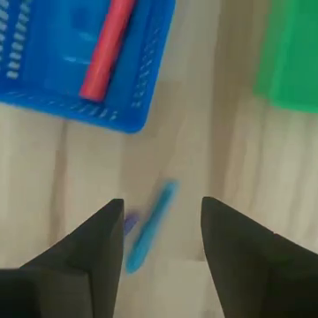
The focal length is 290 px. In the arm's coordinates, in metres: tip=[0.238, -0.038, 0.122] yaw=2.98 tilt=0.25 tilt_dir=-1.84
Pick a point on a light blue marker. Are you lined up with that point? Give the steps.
Light blue marker: at (151, 224)
Where the gripper would land: (144, 164)
Gap right in the picture ≈ 0.005 m
Gap up in the picture ≈ -0.052 m
Picture right, in the arm's axes = (cos(yaw), sin(yaw)) = (cos(2.98), sin(2.98)) = (-0.987, 0.161)
Picture up, in the arm's axes = (-sin(yaw), cos(yaw)) = (-0.161, -0.987)
Move = gap right × picture right + gap up × picture up = 0.005 × (-0.987, 0.161) + (-0.052) × (-0.161, -0.987) = (0.003, 0.052) m
Goal = tip + move = (0.238, -0.038) + (0.003, 0.052) = (0.241, 0.014) m
Length of the move = √(0.003² + 0.052²) = 0.052 m
Lined up (within 0.02 m)? 0.052 ≥ 0.02, so no
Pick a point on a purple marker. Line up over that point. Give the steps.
Purple marker: at (132, 220)
Where the gripper would land: (144, 164)
Gap right in the picture ≈ -0.011 m
Gap up in the picture ≈ -0.048 m
Picture right, in the arm's axes = (cos(yaw), sin(yaw)) = (cos(2.98), sin(2.98)) = (-0.987, 0.161)
Picture up, in the arm's axes = (-sin(yaw), cos(yaw)) = (-0.161, -0.987)
Move = gap right × picture right + gap up × picture up = -0.011 × (-0.987, 0.161) + (-0.048) × (-0.161, -0.987) = (0.019, 0.046) m
Goal = tip + move = (0.238, -0.038) + (0.019, 0.046) = (0.257, 0.008) m
Length of the move = √(0.019² + 0.046²) = 0.050 m
Lined up to begin with (within 0.02 m)? 0.050 ≥ 0.02, so no
